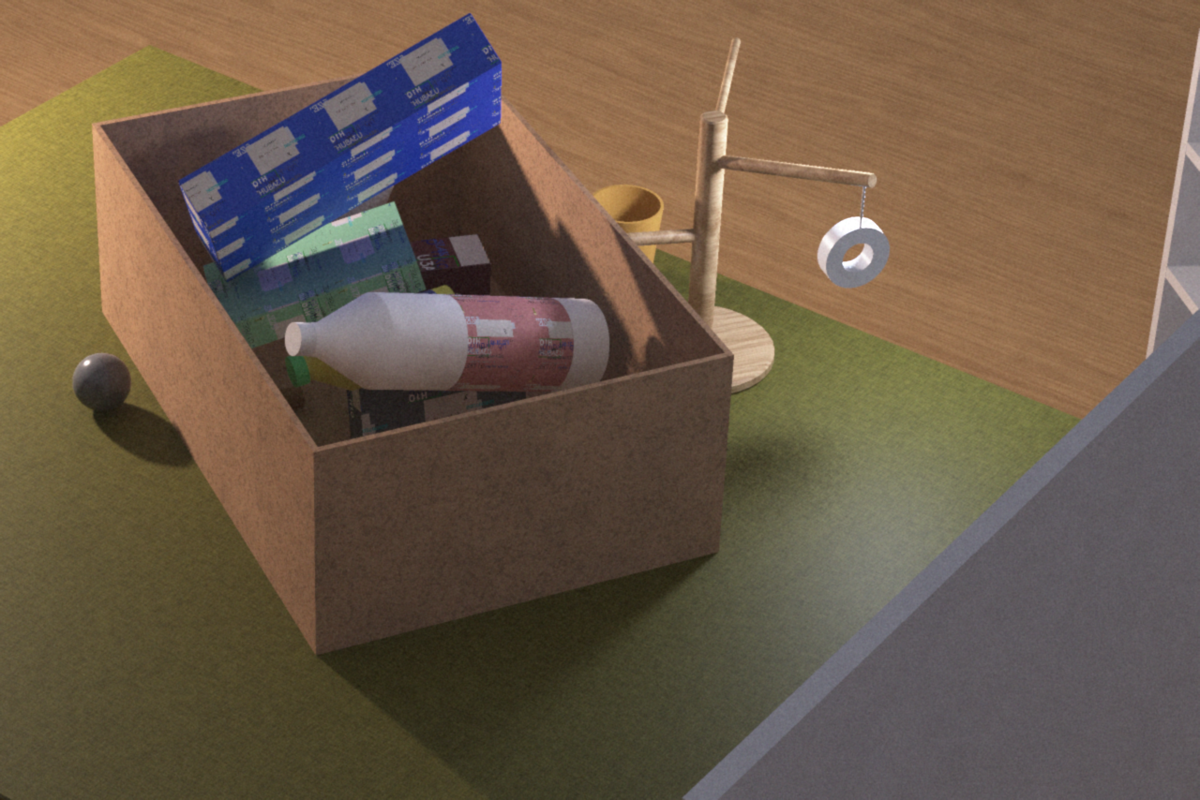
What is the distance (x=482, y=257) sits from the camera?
323.9cm

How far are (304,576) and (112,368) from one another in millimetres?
400

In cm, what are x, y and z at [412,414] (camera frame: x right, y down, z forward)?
(-17.9, 1.4, 310.7)

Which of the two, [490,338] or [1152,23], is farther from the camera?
[1152,23]

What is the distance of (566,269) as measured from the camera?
3.20 m

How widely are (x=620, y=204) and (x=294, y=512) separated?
66.6cm

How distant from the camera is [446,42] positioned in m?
2.94

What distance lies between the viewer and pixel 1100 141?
5.02 meters

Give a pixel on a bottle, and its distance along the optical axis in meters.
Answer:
(459, 342), 2.938 meters

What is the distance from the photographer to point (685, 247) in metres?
4.71

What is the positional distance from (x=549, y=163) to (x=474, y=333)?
0.30m

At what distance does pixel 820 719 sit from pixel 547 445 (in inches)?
24.82

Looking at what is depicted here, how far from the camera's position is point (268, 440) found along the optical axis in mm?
2864

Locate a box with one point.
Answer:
(345, 147)

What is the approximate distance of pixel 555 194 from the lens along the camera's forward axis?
3.19 m

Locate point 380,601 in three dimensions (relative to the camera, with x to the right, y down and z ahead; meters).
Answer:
(-0.194, 0.178, 2.872)

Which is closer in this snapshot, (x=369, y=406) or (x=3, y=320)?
(x=369, y=406)

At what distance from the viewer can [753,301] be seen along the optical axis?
11.092 feet

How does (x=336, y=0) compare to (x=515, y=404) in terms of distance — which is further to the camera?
(x=336, y=0)
